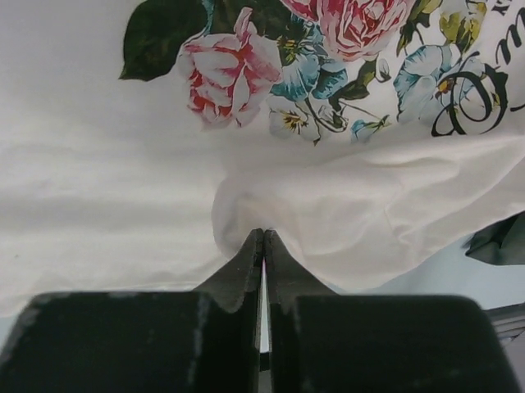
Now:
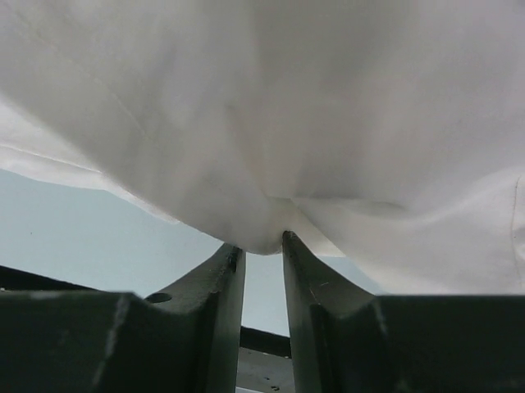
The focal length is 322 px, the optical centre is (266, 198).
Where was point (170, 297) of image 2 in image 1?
on the gripper
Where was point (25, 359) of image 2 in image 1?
on the gripper
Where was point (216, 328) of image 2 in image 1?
on the gripper
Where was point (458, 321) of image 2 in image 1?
on the gripper
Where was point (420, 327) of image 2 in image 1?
on the gripper
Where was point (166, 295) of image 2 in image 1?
on the gripper
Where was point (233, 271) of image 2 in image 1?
on the gripper
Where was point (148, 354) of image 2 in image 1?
on the gripper
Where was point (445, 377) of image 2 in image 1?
on the gripper
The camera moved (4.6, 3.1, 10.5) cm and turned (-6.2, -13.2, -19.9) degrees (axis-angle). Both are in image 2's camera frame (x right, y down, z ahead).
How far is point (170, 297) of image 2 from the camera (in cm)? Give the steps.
Match in image 1: it moves with the camera, so can't triangulate
Estimated depth ≈ 7.2 cm
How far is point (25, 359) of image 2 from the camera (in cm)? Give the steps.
Match in image 1: it moves with the camera, so can't triangulate
Estimated depth ≈ 3.0 cm
